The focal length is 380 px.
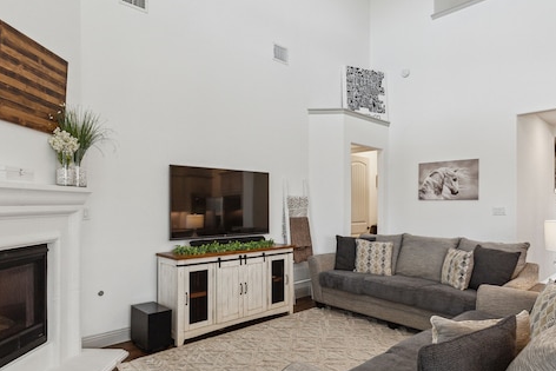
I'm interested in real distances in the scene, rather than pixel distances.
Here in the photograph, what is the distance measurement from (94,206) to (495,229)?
4.87 metres

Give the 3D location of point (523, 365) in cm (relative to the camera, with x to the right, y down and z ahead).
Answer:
(66, 48, 100)

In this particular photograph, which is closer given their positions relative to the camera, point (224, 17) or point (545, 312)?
point (545, 312)

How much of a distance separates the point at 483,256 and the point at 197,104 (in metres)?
3.33

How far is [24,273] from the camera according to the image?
2717 millimetres

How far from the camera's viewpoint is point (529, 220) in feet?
17.1

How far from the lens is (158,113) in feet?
12.9

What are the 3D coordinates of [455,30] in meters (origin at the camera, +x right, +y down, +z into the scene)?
(2.57, -2.25, 5.67)

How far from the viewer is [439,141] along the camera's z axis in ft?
18.7

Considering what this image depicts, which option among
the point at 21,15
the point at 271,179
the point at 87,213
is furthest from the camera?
the point at 271,179

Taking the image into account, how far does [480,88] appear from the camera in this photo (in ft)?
17.6

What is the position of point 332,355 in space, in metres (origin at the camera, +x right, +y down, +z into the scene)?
(0.46, 1.42, 3.16)

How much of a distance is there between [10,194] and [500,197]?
5326 mm

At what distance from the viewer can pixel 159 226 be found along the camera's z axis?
385cm

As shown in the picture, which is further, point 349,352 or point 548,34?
point 548,34

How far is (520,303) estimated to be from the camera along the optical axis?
263cm

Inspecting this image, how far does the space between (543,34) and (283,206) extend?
3893 mm

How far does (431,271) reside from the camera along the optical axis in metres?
4.04

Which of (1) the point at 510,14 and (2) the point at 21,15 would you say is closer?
(2) the point at 21,15

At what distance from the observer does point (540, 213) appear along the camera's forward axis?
5.56 meters

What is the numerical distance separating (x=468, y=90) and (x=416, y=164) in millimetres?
1247

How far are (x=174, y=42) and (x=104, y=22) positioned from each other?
2.41 ft

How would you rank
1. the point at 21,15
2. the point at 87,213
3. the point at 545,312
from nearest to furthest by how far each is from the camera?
1. the point at 545,312
2. the point at 21,15
3. the point at 87,213
